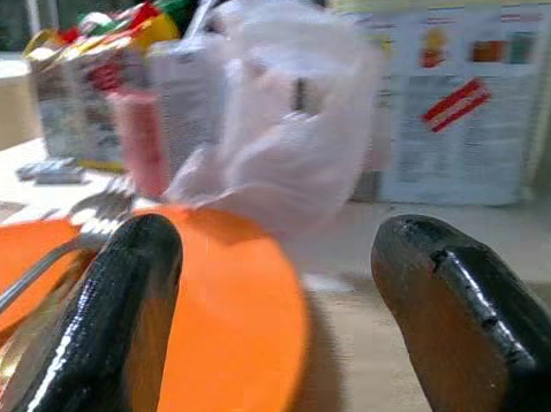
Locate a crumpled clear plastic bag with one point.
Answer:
(278,127)

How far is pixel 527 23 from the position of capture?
29.0 cm

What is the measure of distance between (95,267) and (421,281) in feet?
0.179

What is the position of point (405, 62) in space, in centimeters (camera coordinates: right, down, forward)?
(8.4, -9.4, 31.3)

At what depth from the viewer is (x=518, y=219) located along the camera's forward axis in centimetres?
32.4

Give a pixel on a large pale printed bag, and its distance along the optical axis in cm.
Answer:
(462, 79), 31.0 cm

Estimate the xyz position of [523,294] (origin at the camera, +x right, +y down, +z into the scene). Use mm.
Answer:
(35, 12, 69)

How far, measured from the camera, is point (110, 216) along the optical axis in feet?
0.909

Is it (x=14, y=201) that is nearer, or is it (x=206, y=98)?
(x=206, y=98)

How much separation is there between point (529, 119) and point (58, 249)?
297 mm

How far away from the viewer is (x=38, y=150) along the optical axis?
1.773 ft

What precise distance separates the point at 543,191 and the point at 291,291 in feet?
0.787

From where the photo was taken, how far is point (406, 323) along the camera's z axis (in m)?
0.093

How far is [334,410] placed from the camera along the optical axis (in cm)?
16.0

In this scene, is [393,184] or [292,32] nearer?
[292,32]

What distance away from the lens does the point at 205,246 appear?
0.257m

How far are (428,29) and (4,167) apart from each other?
0.413m

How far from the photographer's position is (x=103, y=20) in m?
0.518

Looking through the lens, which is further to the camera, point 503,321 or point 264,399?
point 264,399
